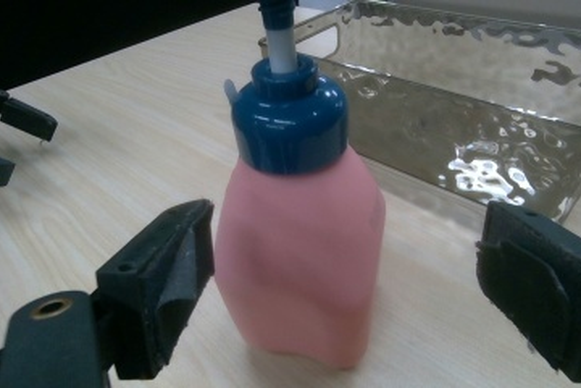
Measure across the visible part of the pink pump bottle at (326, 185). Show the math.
Actual size ≈ 5.5 cm
Opposite edges: (233, 175), (380, 191)
Apparent size = √((380 - 233)² + (191 - 175)²) = 148 px
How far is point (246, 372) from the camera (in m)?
0.176
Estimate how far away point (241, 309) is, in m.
0.146
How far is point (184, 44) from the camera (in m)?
0.538
